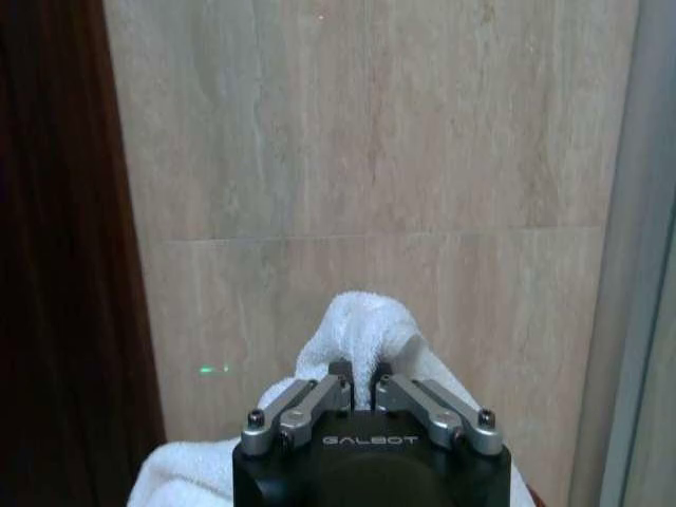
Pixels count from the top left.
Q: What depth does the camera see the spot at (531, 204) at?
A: 43.7 cm or so.
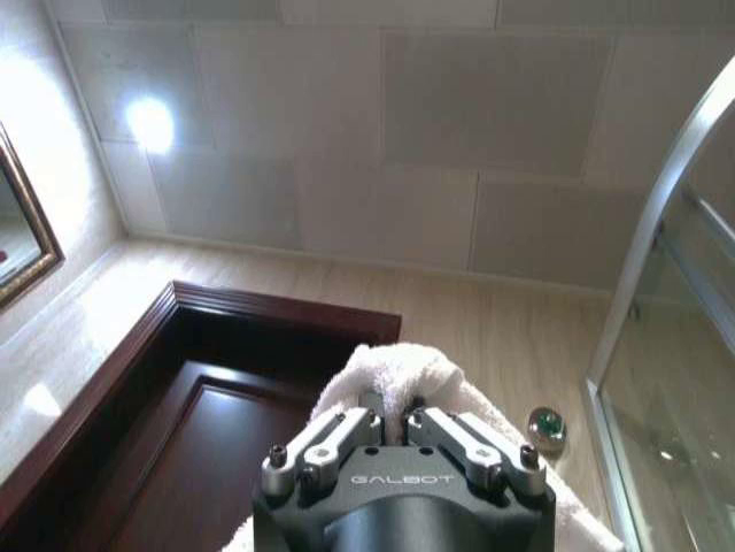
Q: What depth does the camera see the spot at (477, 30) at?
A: 102.4 cm or so.
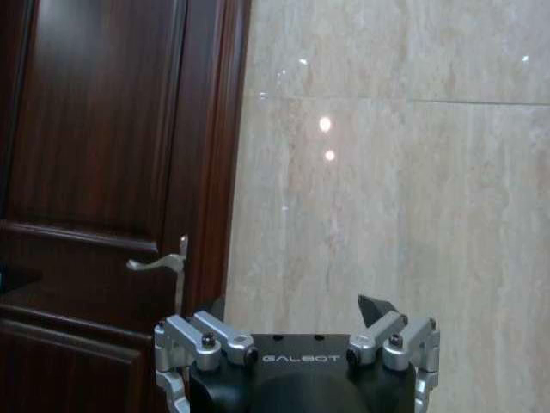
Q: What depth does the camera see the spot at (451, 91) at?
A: 38.9 cm or so.
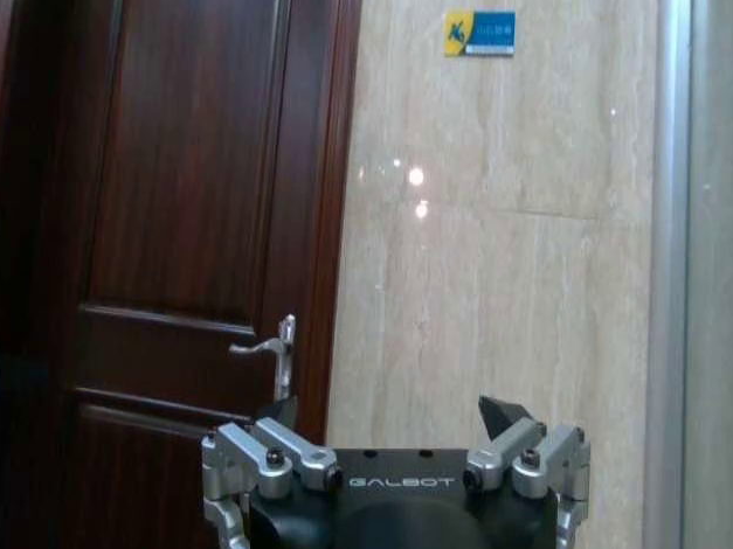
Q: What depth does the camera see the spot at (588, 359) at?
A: 60.0 cm or so.
